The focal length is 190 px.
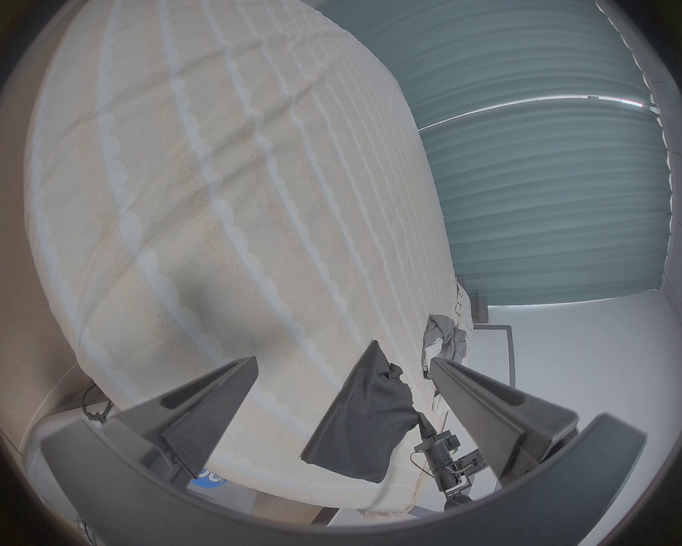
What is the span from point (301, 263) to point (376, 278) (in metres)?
0.174

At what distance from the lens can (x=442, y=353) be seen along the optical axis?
0.550 m

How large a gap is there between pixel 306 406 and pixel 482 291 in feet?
6.491

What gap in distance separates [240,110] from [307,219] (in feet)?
0.500

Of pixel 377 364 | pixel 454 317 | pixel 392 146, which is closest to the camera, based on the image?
pixel 377 364

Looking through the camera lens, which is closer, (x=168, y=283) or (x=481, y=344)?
(x=168, y=283)

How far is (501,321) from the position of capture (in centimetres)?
133.0

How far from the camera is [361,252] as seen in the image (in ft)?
1.037

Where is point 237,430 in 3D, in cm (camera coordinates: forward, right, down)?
(13.4, -10.0, 15.2)

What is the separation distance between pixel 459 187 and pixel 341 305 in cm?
151.4

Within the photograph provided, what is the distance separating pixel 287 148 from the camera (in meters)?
0.204

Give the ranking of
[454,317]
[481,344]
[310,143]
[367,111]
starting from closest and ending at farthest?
[310,143] < [367,111] < [454,317] < [481,344]

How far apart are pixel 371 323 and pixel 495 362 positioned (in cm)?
141.5

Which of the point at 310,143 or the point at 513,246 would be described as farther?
the point at 513,246

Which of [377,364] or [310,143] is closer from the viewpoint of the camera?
[310,143]

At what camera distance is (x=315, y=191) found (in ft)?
0.793

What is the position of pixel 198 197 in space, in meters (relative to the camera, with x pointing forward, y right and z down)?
(0.130, -0.121, -0.064)

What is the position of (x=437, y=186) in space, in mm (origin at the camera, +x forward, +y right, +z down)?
(1323, 776, -695)

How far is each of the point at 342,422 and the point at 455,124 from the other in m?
1.710

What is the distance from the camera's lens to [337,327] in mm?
260

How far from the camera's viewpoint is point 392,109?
0.584 metres

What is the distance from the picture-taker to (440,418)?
2.782ft

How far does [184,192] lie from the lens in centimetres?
11.9
